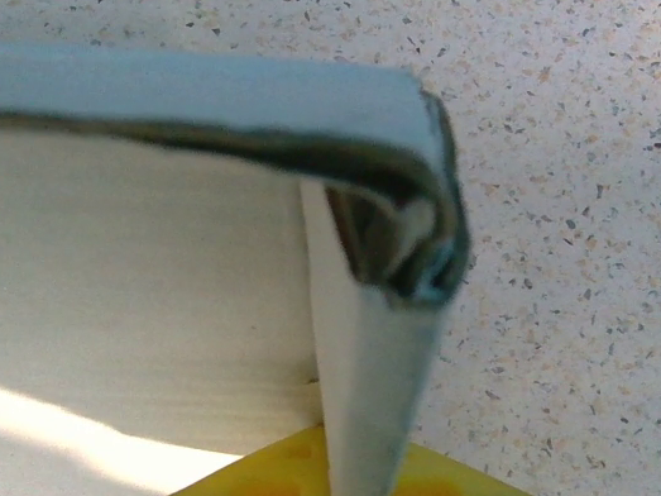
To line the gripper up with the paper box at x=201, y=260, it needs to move 3.8 centimeters to the left.
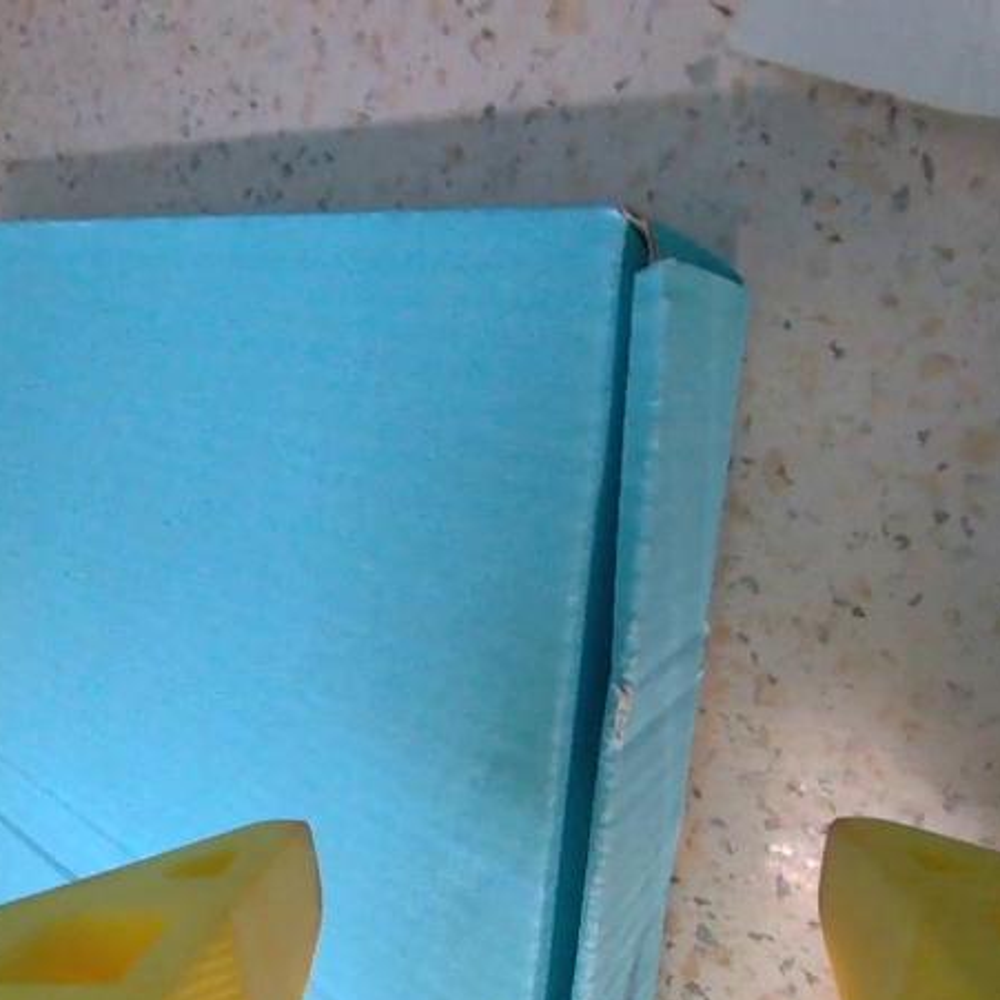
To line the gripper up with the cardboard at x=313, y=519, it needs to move 3.5 centimeters to the left.
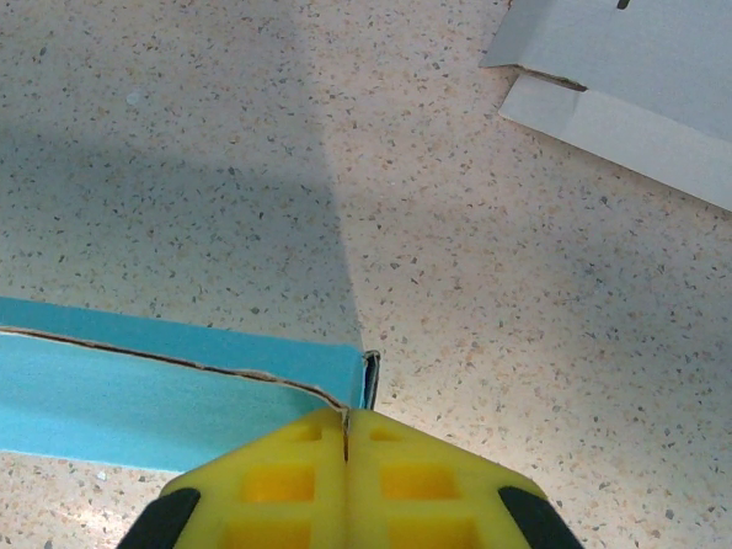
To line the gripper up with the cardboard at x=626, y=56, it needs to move 13.6 centimeters to the right.
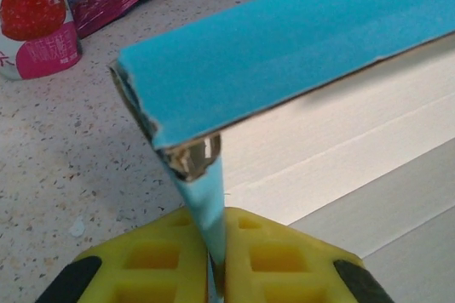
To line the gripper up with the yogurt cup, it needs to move 12.6 centimeters to the left.
